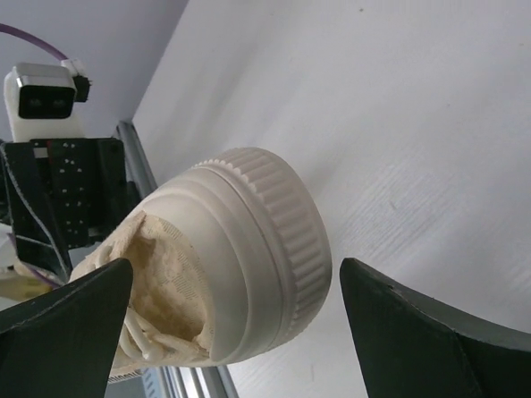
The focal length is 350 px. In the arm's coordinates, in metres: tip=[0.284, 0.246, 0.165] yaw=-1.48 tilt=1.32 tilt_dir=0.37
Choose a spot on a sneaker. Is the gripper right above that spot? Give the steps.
Sneaker: at (225, 246)
Spot straight below the gripper: (236, 265)
Error right in the picture: about 0.012 m (as if seen from straight overhead; perspective puts the point's pixel left of the landing spot)
Error up in the picture: about 0.003 m
Picture right, in the arm's axes = (cos(yaw), sin(yaw)) = (cos(-1.48), sin(-1.48)) = (0.091, -0.996)
Picture up, in the arm's axes = (-sin(yaw), cos(yaw)) = (0.996, 0.091)
Move = error right * picture right + error up * picture up = 0.012 * (0.091, -0.996) + 0.003 * (0.996, 0.091) = (0.004, -0.012) m
Goal = tip + move = (0.284, 0.246) + (0.004, -0.012) = (0.288, 0.234) m
Distance to move = sqrt(0.004^2 + (-0.012)^2) = 0.013 m
Lined up (within 0.02 m)? 0.013 < 0.02, so yes
